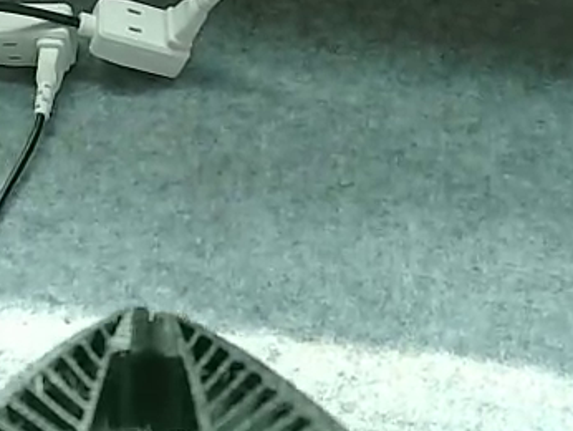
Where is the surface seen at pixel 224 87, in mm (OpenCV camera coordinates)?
(-33, -68, 389)

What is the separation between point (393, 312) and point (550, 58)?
18.7 cm

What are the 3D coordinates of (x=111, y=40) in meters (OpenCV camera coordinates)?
(-0.086, -0.086, 0.359)

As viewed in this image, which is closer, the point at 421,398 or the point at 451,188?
the point at 421,398

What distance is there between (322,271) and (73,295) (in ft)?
0.364

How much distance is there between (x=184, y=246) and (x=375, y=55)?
0.517 ft

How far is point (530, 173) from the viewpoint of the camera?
0.385 meters

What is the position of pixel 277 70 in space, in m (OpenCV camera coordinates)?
(-0.005, -0.078, 0.400)

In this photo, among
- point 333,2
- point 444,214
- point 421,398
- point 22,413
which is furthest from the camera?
point 333,2

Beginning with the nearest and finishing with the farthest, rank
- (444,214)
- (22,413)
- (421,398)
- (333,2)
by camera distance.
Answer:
(22,413) < (421,398) < (444,214) < (333,2)

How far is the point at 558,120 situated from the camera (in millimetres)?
405

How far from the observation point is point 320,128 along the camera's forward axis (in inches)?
15.10

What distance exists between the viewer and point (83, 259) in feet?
1.078

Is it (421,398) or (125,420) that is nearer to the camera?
(125,420)

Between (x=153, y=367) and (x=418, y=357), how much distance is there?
235 millimetres

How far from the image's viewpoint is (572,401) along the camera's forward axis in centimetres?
32.7

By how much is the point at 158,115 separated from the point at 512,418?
0.697 feet

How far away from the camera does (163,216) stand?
0.345 metres

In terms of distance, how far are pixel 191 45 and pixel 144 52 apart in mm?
24

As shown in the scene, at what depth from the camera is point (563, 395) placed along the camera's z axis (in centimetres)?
32.8

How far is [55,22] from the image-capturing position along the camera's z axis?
0.359 metres

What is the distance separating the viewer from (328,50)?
41.1 cm
